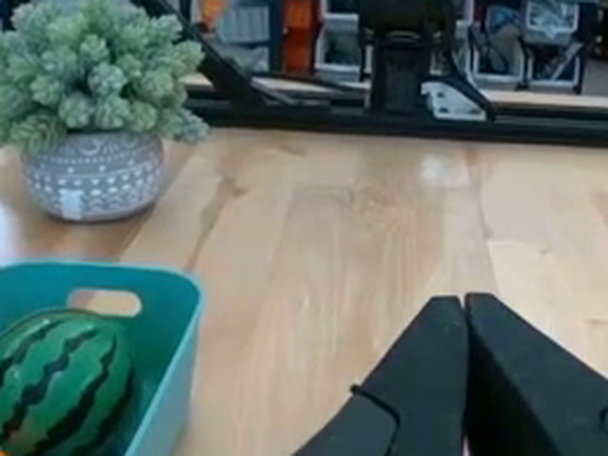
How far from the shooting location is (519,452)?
0.07 m

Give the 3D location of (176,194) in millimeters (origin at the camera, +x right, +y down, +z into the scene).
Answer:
(-91, -25, 569)

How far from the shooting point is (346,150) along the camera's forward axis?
664 millimetres

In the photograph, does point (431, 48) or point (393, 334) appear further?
point (431, 48)

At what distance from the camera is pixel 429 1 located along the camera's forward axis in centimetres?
64.8

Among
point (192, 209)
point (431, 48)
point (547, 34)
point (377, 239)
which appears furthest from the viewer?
point (547, 34)

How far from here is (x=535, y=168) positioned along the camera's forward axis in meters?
0.63

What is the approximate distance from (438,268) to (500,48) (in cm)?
177.7

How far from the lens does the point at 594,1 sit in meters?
1.94

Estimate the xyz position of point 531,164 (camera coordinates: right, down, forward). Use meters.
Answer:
(0.194, -0.054, 0.635)

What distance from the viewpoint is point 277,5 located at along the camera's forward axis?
7.863 feet

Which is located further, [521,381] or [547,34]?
[547,34]

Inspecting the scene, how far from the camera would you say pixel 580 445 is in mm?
62

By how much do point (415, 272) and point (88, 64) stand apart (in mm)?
235

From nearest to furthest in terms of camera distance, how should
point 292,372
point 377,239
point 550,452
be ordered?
point 550,452
point 292,372
point 377,239

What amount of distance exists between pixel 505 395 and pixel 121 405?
0.26m

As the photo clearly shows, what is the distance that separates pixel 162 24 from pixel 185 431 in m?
0.28

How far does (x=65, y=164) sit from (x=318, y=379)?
0.22 m

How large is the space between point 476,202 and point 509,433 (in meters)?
0.51

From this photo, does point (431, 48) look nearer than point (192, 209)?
No

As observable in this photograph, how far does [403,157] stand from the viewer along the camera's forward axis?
0.65 m

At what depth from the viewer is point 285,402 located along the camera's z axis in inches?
14.18

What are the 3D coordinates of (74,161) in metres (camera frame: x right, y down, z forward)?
(-0.141, -0.042, 0.492)
